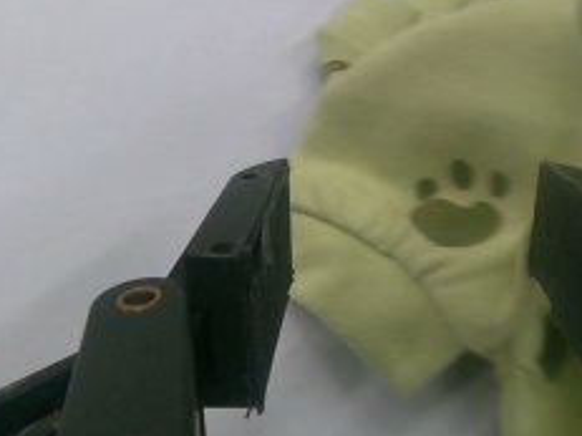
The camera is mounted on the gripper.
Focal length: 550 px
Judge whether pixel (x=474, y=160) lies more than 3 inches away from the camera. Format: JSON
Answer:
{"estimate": true}
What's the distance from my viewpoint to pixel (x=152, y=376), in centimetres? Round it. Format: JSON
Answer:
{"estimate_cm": 6}
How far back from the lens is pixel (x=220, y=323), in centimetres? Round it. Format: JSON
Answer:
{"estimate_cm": 8}
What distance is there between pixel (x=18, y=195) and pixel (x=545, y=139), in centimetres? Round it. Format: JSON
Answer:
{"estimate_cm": 15}
